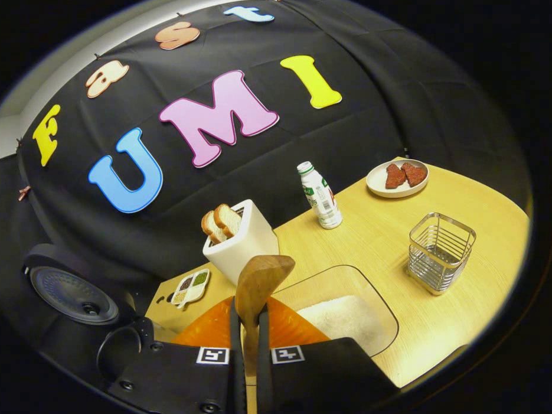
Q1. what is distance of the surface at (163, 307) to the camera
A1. 49.0 cm

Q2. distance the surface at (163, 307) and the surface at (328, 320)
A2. 57.2 cm

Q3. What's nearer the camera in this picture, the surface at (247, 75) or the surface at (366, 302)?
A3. the surface at (366, 302)

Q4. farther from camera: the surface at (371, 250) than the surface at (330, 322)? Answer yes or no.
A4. yes

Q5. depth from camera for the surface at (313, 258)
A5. 44.4 cm

